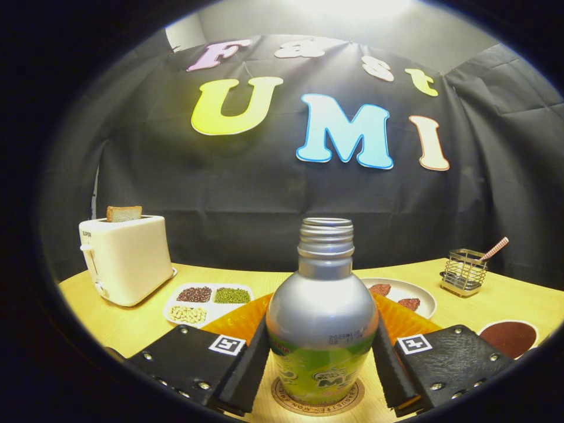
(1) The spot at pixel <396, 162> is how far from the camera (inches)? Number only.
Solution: 21.6
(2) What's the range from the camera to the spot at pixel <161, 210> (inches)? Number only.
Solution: 21.1
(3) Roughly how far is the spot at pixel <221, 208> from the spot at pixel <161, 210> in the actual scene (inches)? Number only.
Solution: 8.8
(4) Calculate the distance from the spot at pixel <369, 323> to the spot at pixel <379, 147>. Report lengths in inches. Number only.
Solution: 24.6
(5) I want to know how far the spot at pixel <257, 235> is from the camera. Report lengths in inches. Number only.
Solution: 21.1
